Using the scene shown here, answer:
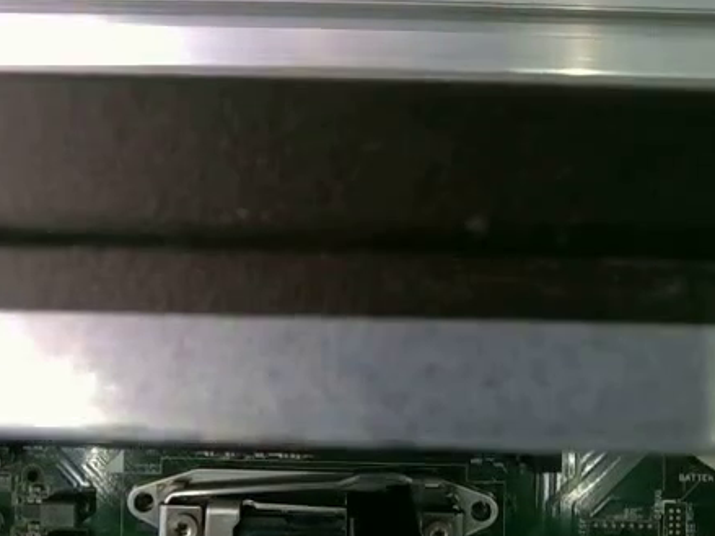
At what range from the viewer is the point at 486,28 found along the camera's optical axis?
212mm

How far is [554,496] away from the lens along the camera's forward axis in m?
0.182

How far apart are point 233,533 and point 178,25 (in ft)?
0.516

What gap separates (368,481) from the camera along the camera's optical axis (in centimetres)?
17.7

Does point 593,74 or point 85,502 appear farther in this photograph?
point 593,74

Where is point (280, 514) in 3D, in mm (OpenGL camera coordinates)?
(-21, -67, -175)

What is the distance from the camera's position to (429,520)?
0.578 feet

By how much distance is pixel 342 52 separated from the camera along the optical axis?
0.688 ft

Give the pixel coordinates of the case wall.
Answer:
[349, 163]

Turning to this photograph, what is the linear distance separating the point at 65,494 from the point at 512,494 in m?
0.124

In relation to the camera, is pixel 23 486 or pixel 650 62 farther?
pixel 650 62

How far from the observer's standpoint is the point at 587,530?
0.596ft

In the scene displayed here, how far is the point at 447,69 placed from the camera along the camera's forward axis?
0.693ft

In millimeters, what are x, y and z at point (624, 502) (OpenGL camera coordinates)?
(75, -66, -182)

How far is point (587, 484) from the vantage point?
0.597 feet
